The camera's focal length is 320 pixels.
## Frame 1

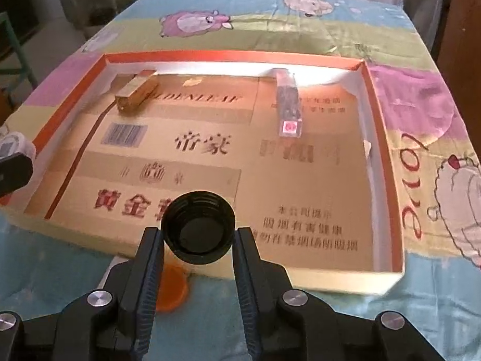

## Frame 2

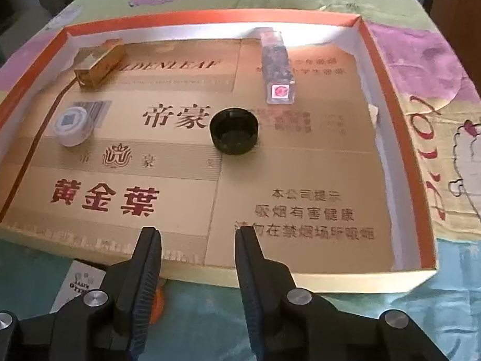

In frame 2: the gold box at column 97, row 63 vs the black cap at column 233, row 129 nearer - the black cap
